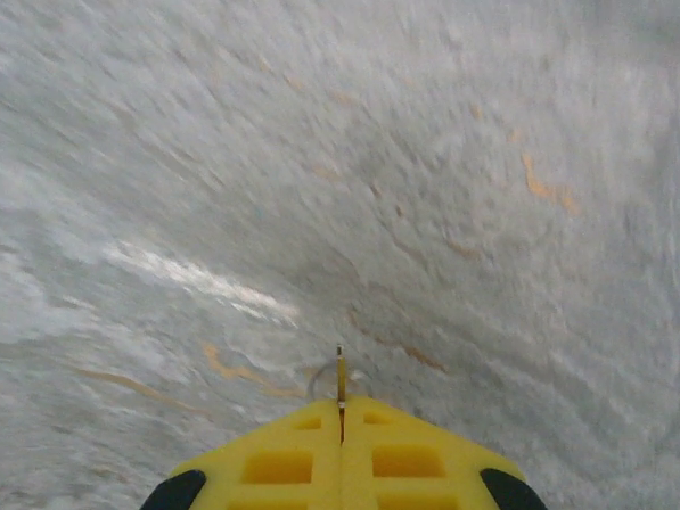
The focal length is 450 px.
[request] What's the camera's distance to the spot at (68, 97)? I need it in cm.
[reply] 10.5 centimeters
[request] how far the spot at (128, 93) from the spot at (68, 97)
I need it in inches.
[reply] 0.6 inches
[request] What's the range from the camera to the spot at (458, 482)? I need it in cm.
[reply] 6.1 centimeters
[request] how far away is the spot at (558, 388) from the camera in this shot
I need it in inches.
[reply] 4.1 inches
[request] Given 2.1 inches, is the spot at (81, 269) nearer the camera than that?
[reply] No
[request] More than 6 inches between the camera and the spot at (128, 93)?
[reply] No
